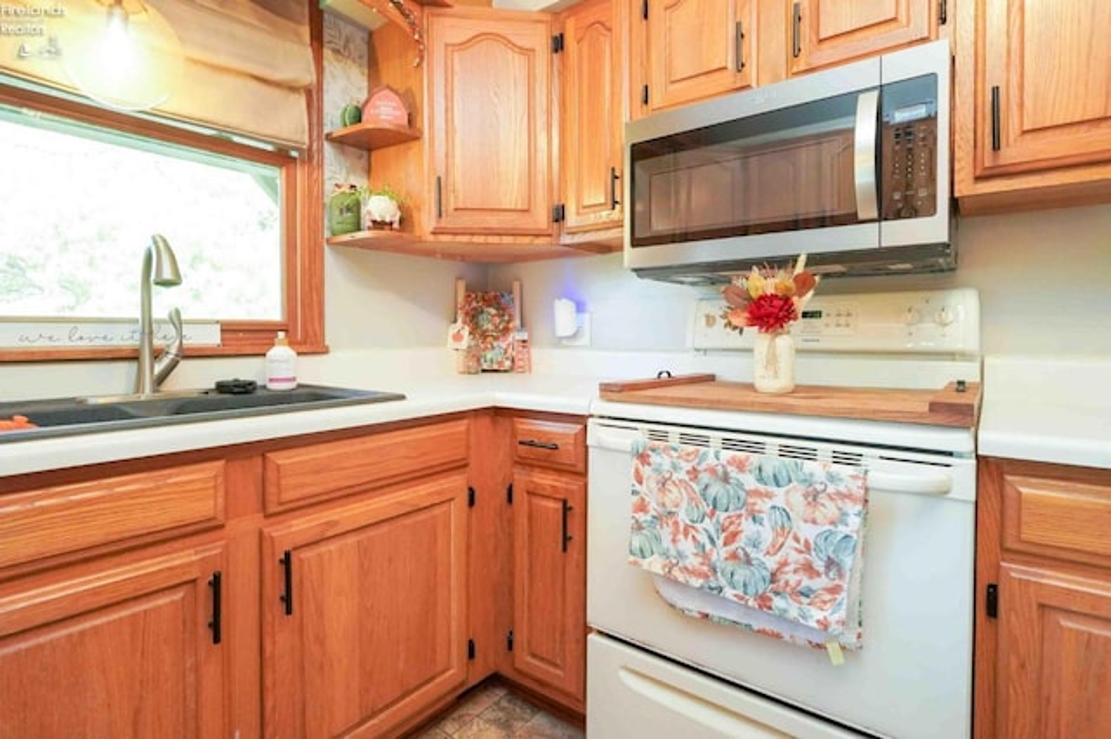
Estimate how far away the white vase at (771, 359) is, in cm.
134.4
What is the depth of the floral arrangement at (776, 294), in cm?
129.1
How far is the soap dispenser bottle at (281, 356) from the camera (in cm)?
162.5
